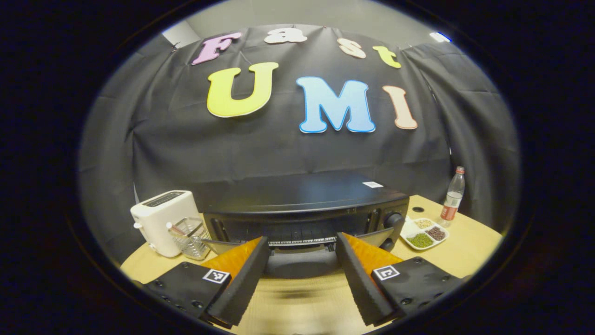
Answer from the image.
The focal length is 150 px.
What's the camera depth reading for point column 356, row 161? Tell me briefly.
Close to 625 millimetres.
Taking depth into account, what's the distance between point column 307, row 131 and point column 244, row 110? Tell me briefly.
290 millimetres
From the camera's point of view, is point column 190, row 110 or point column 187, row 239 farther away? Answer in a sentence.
The more distant is point column 190, row 110.
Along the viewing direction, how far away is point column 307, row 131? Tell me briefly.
About 602 millimetres.
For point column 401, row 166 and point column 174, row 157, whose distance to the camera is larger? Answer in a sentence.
That's point column 401, row 166.
